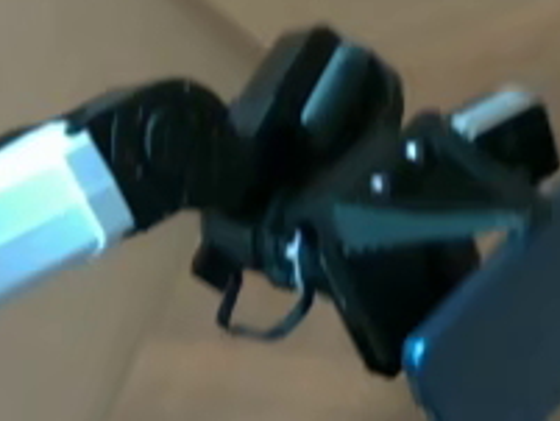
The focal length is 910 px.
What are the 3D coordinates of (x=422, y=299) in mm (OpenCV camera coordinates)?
(61, 38, 383)

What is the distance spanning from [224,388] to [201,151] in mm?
493

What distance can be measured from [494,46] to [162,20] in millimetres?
453

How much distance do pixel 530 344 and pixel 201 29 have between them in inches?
34.53

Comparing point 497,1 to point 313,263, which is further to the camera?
point 497,1

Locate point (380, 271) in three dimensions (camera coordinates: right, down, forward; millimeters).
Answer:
(42, 25, 370)

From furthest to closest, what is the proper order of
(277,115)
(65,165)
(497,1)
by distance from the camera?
(497,1) > (277,115) > (65,165)

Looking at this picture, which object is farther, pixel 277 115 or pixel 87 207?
pixel 277 115

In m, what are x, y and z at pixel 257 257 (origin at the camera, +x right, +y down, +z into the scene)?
(-0.010, 0.023, 0.435)

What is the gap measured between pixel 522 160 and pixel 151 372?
662 millimetres

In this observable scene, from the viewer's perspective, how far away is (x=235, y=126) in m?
0.42

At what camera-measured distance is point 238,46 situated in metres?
1.15

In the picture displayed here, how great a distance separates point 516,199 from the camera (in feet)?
1.04

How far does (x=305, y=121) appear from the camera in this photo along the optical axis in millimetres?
441

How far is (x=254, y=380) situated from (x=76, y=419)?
0.31m

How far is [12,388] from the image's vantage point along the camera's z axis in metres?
1.01

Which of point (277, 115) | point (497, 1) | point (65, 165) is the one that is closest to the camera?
point (65, 165)

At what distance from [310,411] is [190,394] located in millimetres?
205

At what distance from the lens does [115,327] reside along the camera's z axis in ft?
3.48

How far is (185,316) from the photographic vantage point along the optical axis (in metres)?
1.01

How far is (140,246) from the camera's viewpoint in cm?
107.5

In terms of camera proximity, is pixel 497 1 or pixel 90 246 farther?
pixel 497 1

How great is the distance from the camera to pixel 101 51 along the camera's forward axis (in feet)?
3.53
